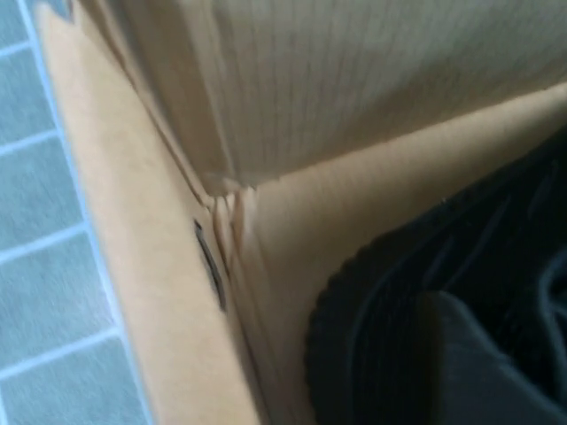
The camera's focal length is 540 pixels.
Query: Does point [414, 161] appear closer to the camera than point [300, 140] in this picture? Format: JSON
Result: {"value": false}
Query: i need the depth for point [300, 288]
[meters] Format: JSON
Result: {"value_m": 0.194}
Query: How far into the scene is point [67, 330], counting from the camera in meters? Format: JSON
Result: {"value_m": 0.198}
